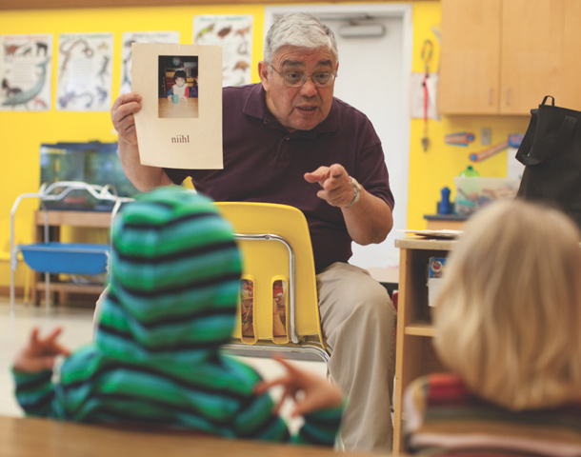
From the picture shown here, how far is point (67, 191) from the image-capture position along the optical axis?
18.4 ft

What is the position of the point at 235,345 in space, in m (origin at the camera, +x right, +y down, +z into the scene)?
(-0.14, 0.30, 1.93)

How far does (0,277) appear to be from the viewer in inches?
240

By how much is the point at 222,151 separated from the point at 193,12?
12.7ft

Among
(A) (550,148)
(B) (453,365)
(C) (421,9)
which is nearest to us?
(B) (453,365)

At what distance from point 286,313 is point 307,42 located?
0.77 m

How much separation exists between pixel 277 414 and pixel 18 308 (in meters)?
5.08

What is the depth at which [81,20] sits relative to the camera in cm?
591

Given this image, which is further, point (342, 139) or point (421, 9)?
point (421, 9)

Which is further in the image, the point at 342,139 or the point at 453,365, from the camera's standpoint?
the point at 342,139

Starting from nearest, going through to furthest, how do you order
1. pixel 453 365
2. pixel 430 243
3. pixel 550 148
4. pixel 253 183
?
pixel 453 365 < pixel 430 243 < pixel 253 183 < pixel 550 148

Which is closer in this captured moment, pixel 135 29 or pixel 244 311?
pixel 244 311

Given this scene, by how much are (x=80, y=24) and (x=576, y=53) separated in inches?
147

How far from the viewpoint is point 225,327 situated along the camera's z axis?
0.73 m

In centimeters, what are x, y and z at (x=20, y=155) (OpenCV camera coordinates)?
(-220, -59, 607)

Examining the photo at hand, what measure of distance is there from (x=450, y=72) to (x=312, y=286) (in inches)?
132

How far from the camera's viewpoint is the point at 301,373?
0.81 m

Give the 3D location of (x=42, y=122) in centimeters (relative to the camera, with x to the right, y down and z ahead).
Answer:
(-202, -86, 604)

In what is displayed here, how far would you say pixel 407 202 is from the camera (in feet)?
17.3

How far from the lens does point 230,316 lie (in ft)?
2.42

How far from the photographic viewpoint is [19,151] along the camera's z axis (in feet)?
19.9

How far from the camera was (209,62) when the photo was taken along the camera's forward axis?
199 cm

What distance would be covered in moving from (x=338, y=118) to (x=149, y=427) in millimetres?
1572
